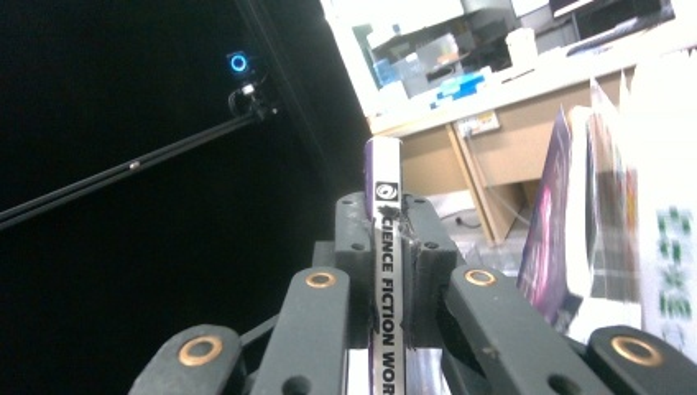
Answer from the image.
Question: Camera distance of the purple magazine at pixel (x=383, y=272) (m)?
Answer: It's 0.086m away.

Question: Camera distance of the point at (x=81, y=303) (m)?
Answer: It's 1.012m away.

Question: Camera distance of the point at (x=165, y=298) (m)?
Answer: It's 1.167m away.

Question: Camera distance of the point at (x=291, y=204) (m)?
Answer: It's 1.542m away.

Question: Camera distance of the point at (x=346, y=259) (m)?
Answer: It's 0.078m away.

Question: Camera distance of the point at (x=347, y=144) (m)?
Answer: It's 1.527m away.

